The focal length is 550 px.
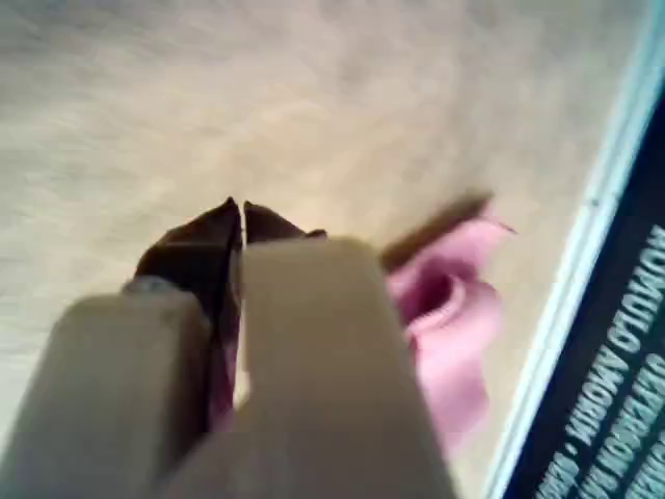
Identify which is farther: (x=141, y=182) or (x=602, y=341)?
(x=602, y=341)

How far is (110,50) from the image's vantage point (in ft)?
0.291

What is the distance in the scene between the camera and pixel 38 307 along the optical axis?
0.098 meters

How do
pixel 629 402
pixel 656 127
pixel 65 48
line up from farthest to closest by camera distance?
pixel 629 402 → pixel 656 127 → pixel 65 48

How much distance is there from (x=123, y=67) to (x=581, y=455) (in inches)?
30.56

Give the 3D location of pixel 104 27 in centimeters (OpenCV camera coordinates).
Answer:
(-3.3, -3.7, 8.6)

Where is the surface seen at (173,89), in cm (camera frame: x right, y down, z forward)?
(-2.5, -3.1, 10.1)

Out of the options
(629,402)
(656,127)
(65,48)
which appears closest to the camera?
(65,48)

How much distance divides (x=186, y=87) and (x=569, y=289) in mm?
511

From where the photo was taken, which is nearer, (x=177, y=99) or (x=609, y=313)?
(x=177, y=99)

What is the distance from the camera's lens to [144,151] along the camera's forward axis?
0.102 m

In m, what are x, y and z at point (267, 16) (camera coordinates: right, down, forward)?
(-0.008, -0.050, 0.111)

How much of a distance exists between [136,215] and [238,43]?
40 millimetres

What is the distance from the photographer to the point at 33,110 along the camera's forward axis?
0.083 m

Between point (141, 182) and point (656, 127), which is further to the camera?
point (656, 127)

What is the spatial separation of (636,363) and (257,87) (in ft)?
2.072

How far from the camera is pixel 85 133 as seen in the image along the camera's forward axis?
0.091 metres

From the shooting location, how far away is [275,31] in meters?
0.115

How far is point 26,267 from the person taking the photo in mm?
93

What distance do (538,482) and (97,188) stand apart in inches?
32.74

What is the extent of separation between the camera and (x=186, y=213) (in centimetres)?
11.6

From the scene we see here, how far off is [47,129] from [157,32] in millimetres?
25

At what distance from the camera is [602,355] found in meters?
0.625
